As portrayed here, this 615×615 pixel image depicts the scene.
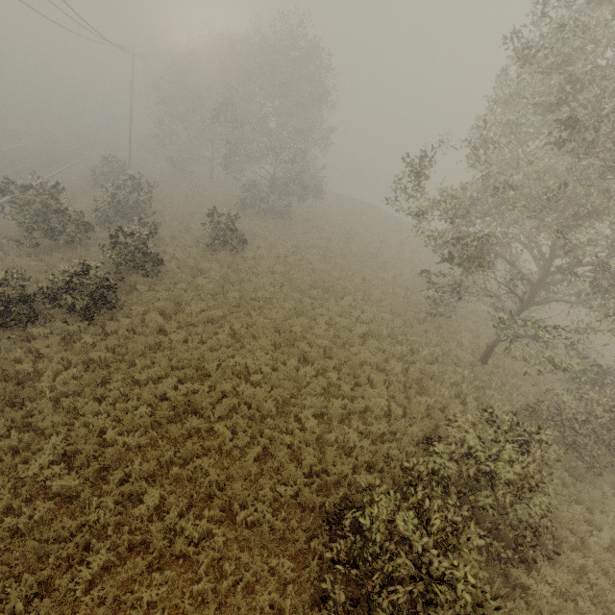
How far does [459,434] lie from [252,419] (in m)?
5.88

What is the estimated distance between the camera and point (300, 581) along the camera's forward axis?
6391mm

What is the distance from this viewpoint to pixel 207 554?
6.41m

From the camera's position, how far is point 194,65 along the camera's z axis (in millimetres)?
32156

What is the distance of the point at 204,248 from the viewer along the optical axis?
1966 cm

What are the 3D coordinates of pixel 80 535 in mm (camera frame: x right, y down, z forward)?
(-4408, 4427, 5965)

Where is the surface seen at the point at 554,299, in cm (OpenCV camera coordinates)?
(986, -33, 1226)

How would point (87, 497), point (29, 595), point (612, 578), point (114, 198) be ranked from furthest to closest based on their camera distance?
point (114, 198)
point (612, 578)
point (87, 497)
point (29, 595)

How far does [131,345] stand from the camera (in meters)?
10.7

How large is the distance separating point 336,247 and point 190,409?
719 inches

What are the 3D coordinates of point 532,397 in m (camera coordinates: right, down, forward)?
(8.95, 3.57, 12.21)

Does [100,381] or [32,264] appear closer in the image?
[100,381]

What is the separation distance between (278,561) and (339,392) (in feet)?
17.3

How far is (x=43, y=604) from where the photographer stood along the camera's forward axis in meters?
5.16

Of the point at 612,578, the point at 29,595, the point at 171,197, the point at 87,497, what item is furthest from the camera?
the point at 171,197

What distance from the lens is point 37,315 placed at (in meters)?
10.8

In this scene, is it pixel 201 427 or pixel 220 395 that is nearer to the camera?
pixel 201 427

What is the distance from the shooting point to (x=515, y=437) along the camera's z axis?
7680 millimetres

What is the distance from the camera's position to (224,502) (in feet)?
23.4

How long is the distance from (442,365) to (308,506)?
8.58 m

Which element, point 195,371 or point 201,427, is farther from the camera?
point 195,371
